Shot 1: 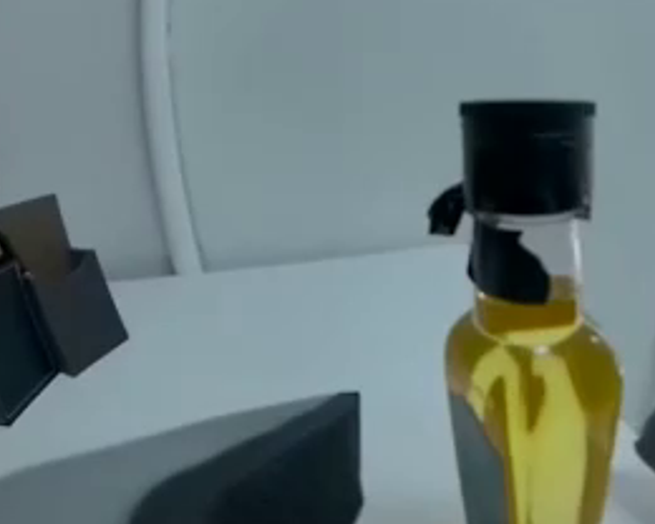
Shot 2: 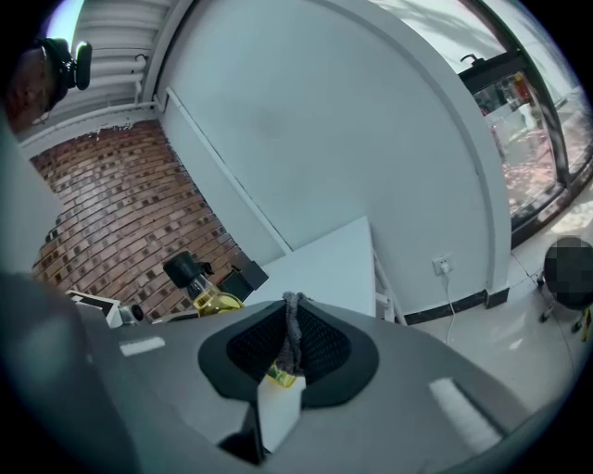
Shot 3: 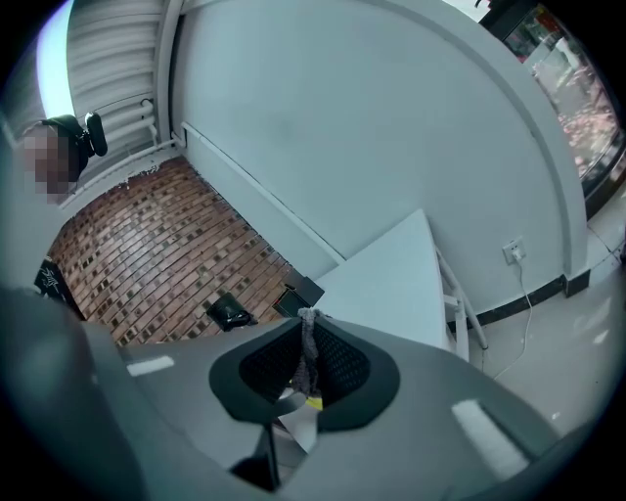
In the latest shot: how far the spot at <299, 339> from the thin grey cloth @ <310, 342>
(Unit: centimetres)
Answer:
0.9 cm.
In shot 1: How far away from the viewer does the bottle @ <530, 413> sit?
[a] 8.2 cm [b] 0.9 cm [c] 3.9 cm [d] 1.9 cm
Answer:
[a] 8.2 cm
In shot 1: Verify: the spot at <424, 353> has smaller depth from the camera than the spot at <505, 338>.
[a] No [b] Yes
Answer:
[a] No
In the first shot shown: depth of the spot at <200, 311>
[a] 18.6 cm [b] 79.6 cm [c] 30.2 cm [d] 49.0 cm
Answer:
[d] 49.0 cm
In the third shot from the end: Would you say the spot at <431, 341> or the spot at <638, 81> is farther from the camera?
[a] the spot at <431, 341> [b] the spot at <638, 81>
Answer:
[b] the spot at <638, 81>
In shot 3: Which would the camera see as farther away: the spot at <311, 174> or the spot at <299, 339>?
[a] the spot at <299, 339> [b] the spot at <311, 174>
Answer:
[b] the spot at <311, 174>
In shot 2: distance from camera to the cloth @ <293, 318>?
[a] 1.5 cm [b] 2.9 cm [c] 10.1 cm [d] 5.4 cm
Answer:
[c] 10.1 cm
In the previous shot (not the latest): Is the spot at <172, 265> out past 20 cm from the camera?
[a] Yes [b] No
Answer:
[b] No
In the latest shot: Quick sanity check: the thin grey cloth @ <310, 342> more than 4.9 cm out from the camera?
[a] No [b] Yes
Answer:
[b] Yes
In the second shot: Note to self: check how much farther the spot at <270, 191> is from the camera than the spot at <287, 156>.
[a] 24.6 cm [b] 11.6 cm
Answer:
[b] 11.6 cm
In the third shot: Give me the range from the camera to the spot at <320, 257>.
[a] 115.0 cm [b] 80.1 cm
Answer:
[b] 80.1 cm
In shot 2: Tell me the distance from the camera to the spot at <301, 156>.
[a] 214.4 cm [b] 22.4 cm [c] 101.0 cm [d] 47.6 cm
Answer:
[d] 47.6 cm
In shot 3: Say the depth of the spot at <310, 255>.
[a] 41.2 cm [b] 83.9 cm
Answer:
[b] 83.9 cm
